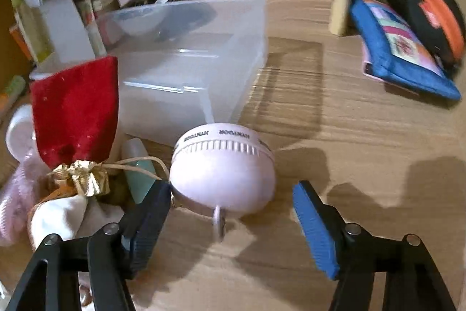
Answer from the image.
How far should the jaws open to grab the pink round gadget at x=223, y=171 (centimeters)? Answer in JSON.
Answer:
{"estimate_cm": 5.4}
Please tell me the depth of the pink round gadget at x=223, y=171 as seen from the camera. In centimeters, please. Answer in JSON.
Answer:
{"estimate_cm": 9.9}
